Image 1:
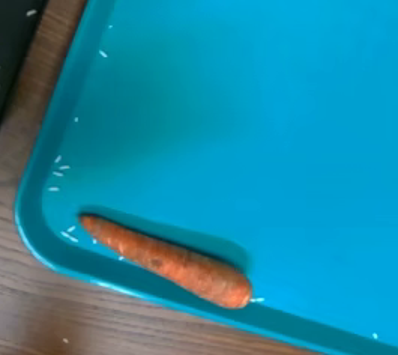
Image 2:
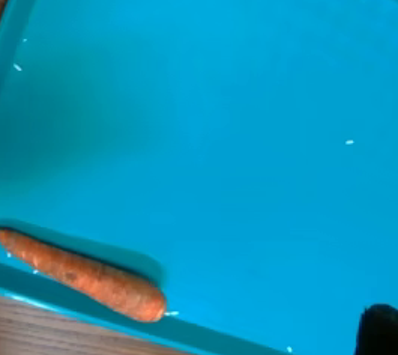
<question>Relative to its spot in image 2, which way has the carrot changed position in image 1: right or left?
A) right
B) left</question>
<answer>A) right</answer>
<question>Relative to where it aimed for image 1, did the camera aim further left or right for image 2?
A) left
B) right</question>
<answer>B) right</answer>
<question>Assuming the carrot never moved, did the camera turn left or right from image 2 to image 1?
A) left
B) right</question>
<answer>A) left</answer>
